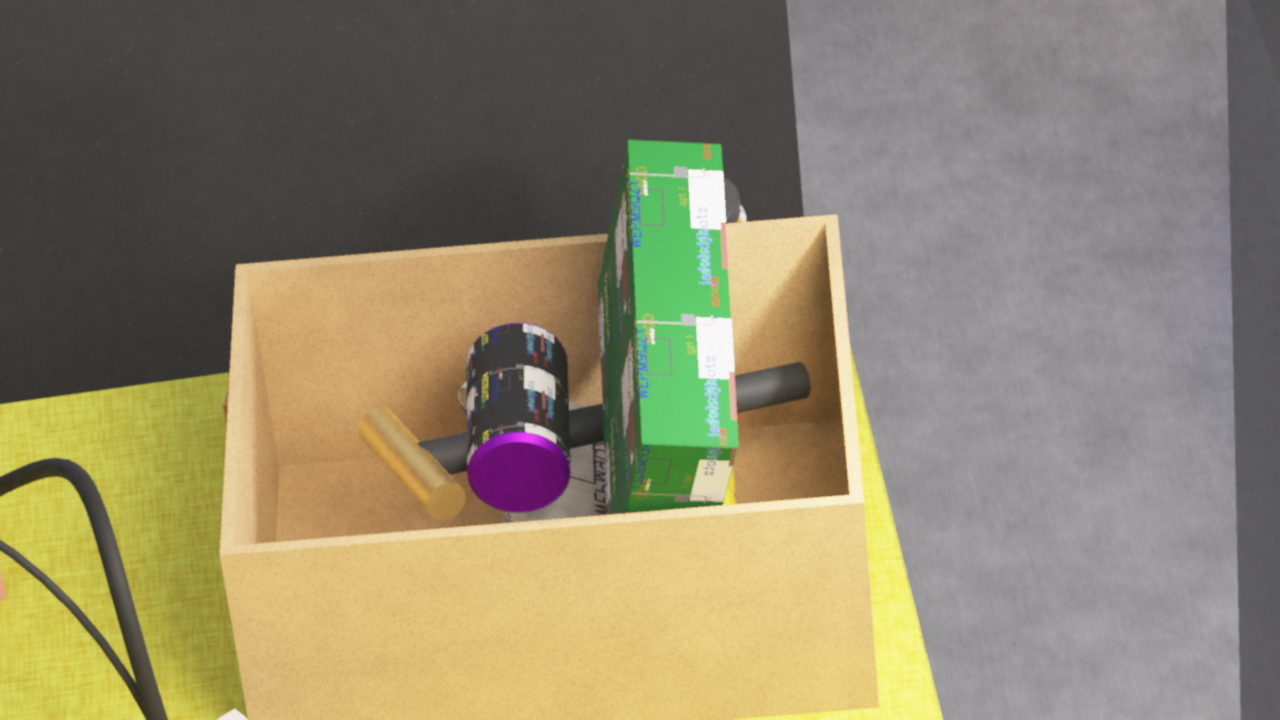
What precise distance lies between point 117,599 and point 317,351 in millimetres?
403

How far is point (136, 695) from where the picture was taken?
3269 mm

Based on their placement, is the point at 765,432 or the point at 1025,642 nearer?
the point at 765,432

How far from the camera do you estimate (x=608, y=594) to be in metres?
3.35

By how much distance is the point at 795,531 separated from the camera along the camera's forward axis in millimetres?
3320

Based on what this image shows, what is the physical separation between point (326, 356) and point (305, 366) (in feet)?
0.05

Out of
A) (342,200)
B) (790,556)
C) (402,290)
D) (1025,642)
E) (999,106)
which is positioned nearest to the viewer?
(790,556)

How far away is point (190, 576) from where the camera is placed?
11.721 ft

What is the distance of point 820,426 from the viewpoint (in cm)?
363.7

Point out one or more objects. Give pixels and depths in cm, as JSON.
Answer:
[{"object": "can", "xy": [518, 418], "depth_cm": 340.4}]

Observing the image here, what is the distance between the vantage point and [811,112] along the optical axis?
5461mm

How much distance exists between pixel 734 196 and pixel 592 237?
14.5 centimetres

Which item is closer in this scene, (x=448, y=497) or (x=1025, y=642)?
(x=448, y=497)

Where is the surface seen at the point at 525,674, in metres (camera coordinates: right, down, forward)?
(-0.072, 0.199, 3.387)

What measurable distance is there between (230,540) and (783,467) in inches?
17.63

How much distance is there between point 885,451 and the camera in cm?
502.0

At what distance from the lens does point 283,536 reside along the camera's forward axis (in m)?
3.59

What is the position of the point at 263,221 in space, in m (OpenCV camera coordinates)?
(-0.284, -0.104, 4.044)
